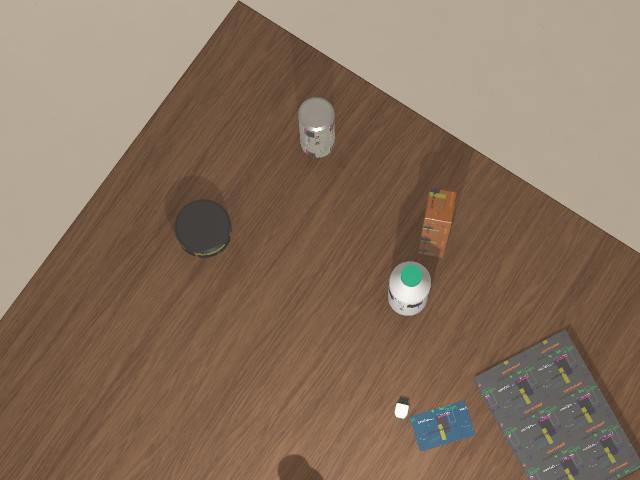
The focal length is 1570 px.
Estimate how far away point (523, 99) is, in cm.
313.5
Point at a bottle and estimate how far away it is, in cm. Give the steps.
Location: (409, 288)
Opposite edges: (389, 285), (428, 291)
Apparent size = √((428 − 389)² + (291 − 285)²) = 39 px
True size ≈ 5.6 cm
Distance = focal length × true size / apparent size = 1570 × 5.6 / 39 = 225.4 cm
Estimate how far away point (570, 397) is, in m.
2.315
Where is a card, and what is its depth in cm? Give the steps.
Location: (442, 425)
Opposite edges: (415, 434), (469, 417)
Apparent size = √((469 − 415)² + (434 − 417)²) = 57 px
True size ≈ 8.4 cm
Distance = focal length × true size / apparent size = 1570 × 8.4 / 57 = 231.4 cm
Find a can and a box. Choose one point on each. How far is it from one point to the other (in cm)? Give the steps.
Can: pixel (203, 228), depth ≈ 236.6 cm
Box: pixel (437, 222), depth ≈ 220.4 cm
Difference in the image plane ≈ 34.0 cm
Depth difference = 236.6 − 220.4 = 16.2 cm
Total distance = √(difference in the image plane² + depth difference²) = √(34.0² + 16.2²) = 37.7 cm
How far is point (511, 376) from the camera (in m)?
2.325
